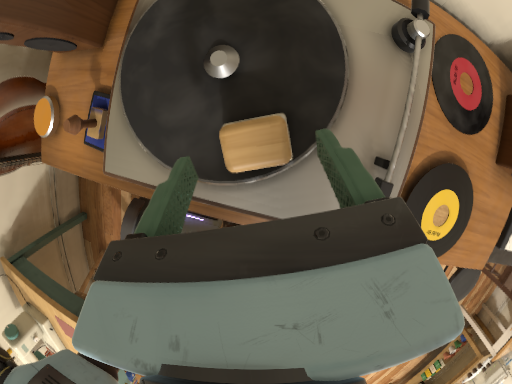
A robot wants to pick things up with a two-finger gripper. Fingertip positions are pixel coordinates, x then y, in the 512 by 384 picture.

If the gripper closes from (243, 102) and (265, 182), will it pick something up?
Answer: Yes

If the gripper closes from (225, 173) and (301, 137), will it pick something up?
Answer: Yes

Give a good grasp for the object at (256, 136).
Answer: [[250, 108], [263, 174]]

